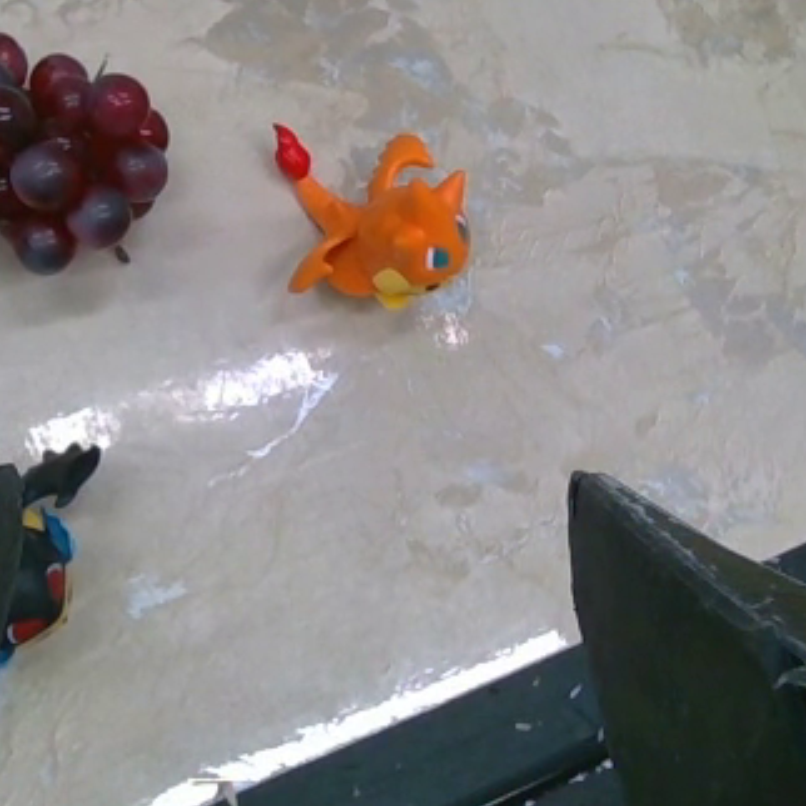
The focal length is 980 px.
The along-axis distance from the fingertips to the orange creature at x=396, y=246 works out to 0.16 m.
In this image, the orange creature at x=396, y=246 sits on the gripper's right.
